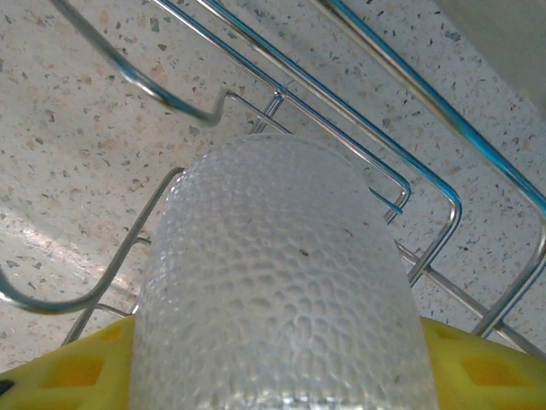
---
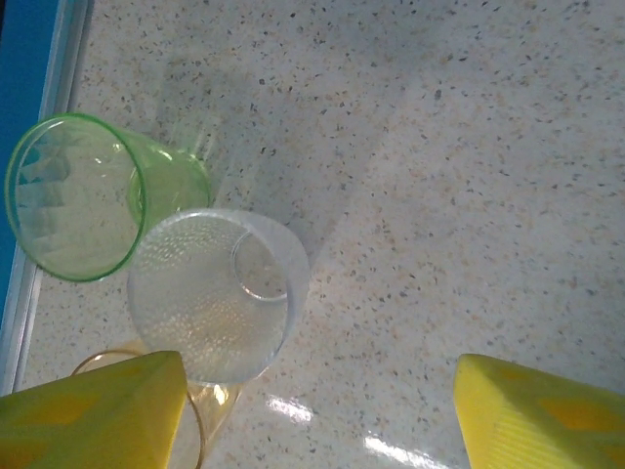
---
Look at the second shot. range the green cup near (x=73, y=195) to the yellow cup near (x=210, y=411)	13.1 centimeters
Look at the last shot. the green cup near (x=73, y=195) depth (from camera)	19.8 centimeters
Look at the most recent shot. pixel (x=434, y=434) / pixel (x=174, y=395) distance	18.3 centimeters
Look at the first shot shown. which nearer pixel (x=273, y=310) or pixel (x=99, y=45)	pixel (x=273, y=310)
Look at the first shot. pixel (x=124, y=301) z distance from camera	16.2 centimeters
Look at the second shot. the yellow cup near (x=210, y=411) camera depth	18.4 centimeters
